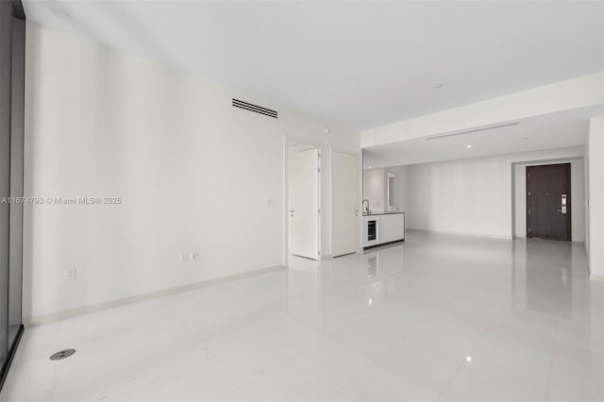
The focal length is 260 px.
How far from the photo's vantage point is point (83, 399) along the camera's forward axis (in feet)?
5.27

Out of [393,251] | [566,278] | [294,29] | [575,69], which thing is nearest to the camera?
[294,29]

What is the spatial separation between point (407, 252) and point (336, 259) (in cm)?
195

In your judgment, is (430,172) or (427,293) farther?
(430,172)

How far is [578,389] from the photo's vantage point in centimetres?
166

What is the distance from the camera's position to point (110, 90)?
296 centimetres

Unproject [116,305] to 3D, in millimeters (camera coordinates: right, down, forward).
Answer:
(-2135, 1200, 2986)

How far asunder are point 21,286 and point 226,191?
2.33 meters

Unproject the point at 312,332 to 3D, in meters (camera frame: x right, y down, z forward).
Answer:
(0.10, 1.22, 2.41)

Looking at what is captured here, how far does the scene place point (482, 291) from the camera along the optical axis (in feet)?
11.5

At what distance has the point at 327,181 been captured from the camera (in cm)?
555

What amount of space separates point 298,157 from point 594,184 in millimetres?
5023

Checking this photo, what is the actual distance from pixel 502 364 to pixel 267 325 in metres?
1.93

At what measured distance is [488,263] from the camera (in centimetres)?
502

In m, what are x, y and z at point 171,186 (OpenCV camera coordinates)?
(-1.71, -0.19, 3.40)

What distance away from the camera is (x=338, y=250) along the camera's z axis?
18.7 ft

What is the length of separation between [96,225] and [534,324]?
4.67 metres

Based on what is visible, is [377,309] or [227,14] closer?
[227,14]

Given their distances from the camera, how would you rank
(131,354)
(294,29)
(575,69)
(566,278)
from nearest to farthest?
(131,354), (294,29), (575,69), (566,278)

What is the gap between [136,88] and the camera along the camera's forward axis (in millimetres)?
3135

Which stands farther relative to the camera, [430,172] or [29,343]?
[430,172]

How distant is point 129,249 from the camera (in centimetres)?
307

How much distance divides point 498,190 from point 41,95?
1092cm
